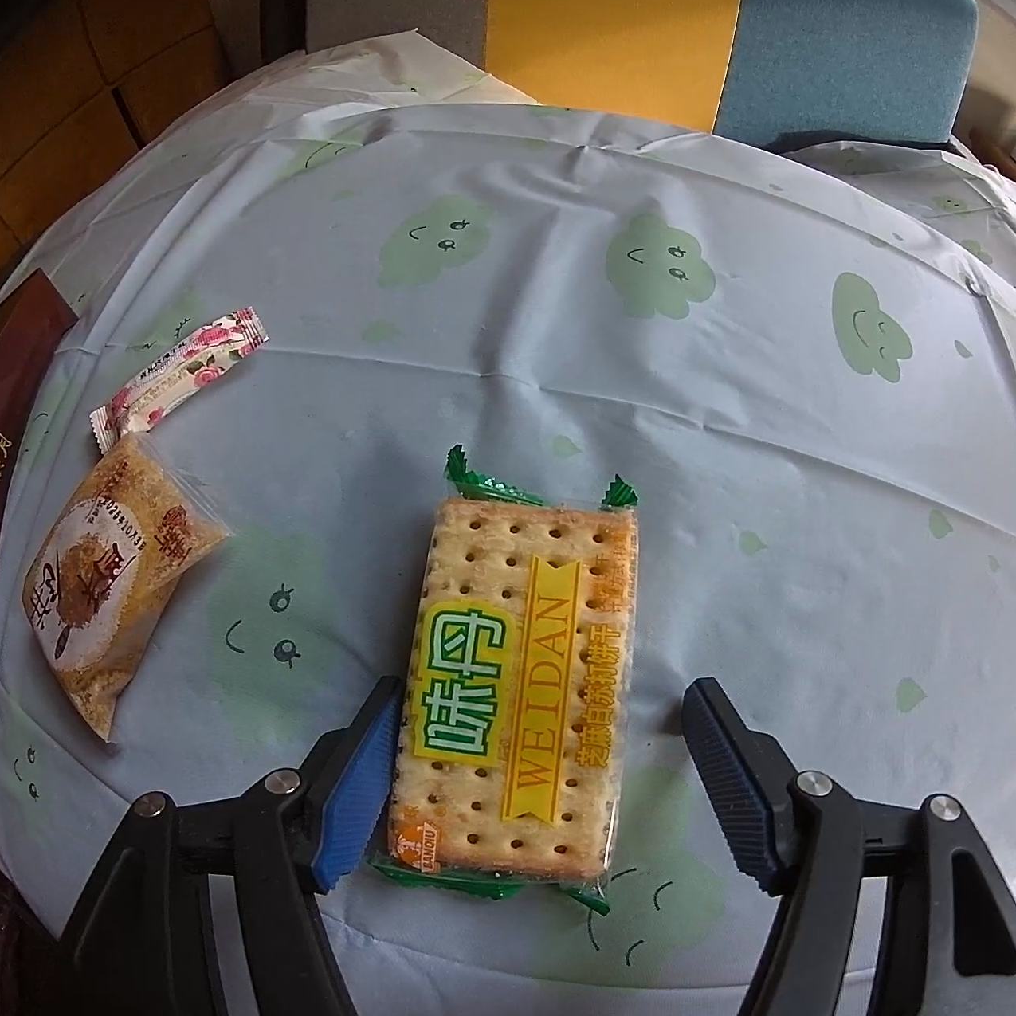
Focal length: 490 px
The green-and-yellow cracker pack at [527, 682] has a width of 4.6 centimeters.
From the pink floral bar at [176, 379] to the green-and-yellow cracker pack at [527, 682] it is 15.9 centimeters.
